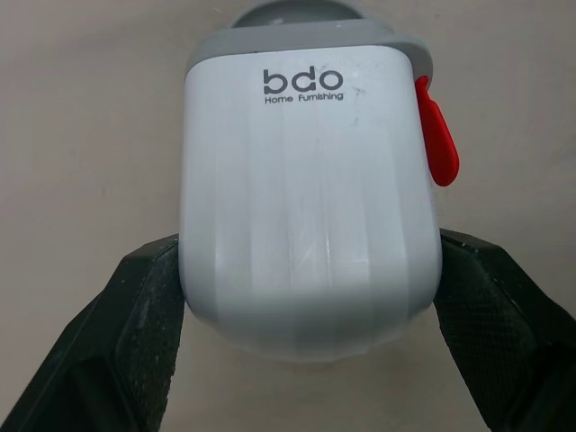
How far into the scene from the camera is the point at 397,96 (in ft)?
0.291

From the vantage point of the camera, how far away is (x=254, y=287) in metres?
0.074

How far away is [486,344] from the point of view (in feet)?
0.225

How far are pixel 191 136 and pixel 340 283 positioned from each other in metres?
0.051

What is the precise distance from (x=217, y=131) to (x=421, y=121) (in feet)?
0.185

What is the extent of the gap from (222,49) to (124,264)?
0.195 ft

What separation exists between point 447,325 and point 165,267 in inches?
2.61

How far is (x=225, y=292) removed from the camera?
0.075 m

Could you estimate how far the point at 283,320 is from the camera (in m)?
0.074

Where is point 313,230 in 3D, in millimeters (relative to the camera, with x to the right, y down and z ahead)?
(5, 3, 76)

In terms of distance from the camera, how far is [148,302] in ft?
0.220

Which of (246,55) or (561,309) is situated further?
(246,55)

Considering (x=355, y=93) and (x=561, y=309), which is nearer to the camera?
(x=561, y=309)

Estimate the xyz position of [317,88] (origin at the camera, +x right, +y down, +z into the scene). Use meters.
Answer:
(0.007, -0.032, 0.088)

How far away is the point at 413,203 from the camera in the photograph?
3.13 inches

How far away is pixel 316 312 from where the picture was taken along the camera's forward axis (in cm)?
7.4

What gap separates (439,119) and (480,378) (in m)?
0.065

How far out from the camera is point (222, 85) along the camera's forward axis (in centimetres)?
8.9

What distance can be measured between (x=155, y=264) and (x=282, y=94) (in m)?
0.050

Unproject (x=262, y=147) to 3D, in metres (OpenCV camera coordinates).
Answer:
(-0.006, -0.016, 0.082)

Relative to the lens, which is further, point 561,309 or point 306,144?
point 306,144
